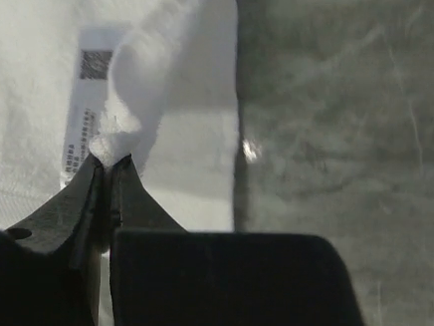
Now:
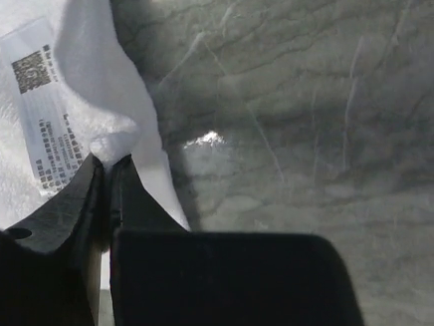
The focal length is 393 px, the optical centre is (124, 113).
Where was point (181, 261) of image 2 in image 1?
on the gripper
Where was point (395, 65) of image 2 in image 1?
out of view
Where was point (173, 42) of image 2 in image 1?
[349, 29]
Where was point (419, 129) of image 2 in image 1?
out of view
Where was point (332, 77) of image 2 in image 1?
out of view
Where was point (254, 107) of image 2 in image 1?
[413, 100]
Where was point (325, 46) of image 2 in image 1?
out of view
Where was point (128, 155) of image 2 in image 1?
on the gripper
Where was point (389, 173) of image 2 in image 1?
out of view
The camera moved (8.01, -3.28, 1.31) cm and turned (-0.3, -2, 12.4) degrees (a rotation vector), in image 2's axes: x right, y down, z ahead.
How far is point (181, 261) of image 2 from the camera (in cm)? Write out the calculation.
In image 1: it moves with the camera, so can't triangulate
Estimated depth ≈ 3.2 cm
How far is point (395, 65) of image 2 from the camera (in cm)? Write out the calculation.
In image 1: out of view, so can't triangulate
Estimated depth ≈ 13.0 cm
